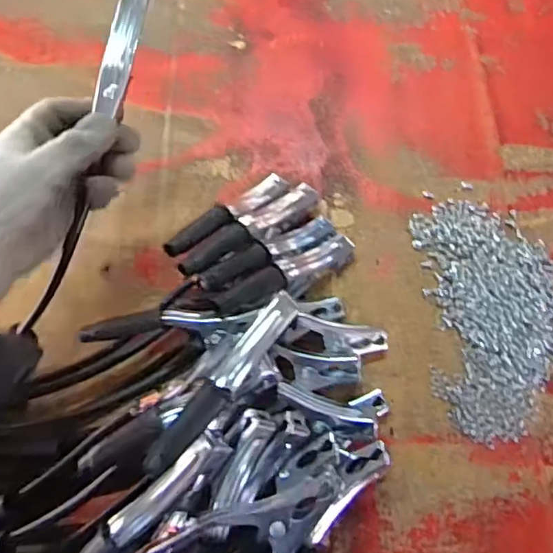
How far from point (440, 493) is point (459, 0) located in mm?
518

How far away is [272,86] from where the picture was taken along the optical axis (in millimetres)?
559

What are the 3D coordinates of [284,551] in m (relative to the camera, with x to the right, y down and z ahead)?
(0.008, 0.165, 0.370)

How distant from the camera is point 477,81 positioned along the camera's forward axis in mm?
548

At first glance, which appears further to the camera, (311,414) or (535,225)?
(535,225)

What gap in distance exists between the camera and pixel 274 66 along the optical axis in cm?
56.4

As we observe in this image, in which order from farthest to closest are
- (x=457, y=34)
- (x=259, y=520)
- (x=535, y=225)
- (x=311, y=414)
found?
(x=457, y=34) > (x=535, y=225) > (x=311, y=414) > (x=259, y=520)

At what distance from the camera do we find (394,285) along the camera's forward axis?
0.504 m

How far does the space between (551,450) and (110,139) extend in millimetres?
437

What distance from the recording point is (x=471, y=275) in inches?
19.27

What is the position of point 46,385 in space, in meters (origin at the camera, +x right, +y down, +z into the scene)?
(-0.178, 0.080, 0.468)

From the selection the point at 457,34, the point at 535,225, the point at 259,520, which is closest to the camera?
the point at 259,520

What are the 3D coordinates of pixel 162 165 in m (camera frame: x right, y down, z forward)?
(-0.116, -0.118, 0.553)

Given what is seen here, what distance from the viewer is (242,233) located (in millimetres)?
455

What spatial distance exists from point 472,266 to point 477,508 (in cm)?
19.7

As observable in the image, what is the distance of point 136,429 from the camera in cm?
41.1

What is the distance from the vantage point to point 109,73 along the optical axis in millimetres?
386

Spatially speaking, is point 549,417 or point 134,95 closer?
point 549,417

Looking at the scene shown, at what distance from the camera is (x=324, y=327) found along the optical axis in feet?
1.564

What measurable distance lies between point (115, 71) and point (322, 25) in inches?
11.07

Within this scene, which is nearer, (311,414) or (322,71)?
(311,414)

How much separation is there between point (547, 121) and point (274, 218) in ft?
1.036

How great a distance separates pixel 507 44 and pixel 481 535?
0.486 metres
